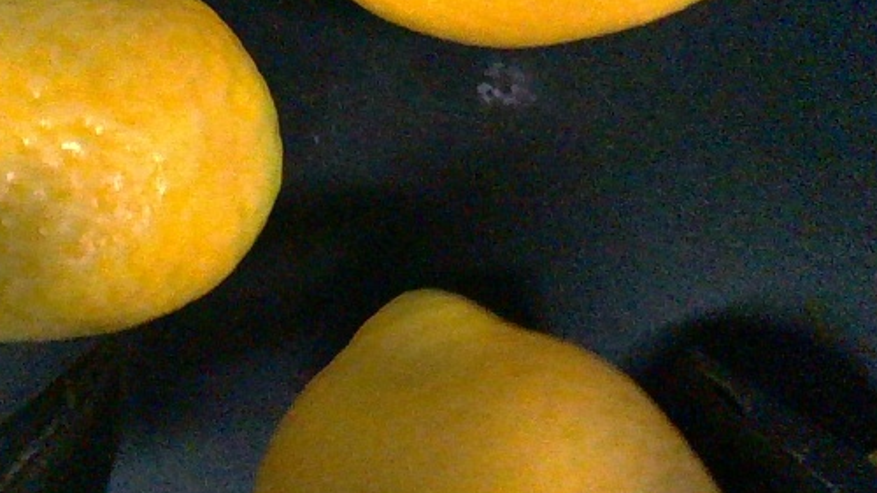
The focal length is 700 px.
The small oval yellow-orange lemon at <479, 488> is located 3 cm from the end effector's fingertips.
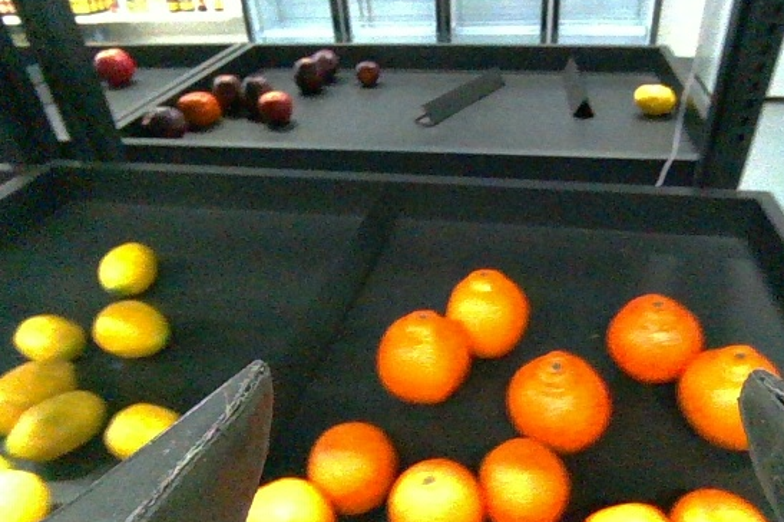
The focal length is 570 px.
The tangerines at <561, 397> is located 44 cm from the end effector's fingertips.
